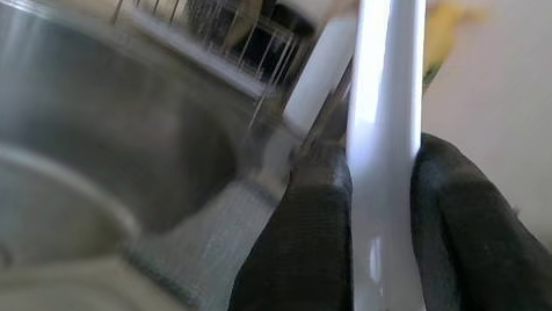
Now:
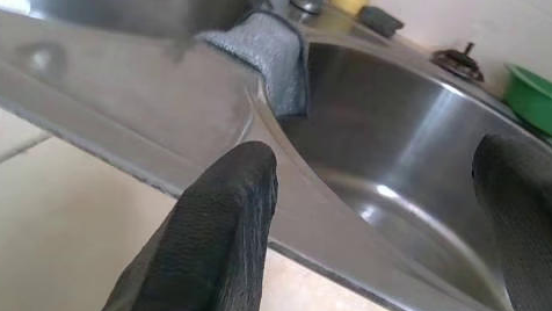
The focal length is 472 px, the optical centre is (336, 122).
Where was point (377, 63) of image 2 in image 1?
hidden
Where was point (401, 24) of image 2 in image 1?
hidden
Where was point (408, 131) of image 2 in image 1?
out of view
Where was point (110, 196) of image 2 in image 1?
out of view
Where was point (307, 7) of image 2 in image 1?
hidden
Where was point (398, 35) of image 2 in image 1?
hidden
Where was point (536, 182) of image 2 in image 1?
on the gripper
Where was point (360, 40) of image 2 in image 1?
hidden
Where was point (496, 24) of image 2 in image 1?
[547, 186]
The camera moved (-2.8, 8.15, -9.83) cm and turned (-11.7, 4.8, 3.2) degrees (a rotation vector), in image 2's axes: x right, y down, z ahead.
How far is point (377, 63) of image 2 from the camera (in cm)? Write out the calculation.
Same point in image 1: hidden, so can't triangulate
Depth by eye ~ 53.3 cm
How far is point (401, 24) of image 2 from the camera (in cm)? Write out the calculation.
Same point in image 1: hidden, so can't triangulate
Depth by eye ~ 61.4 cm
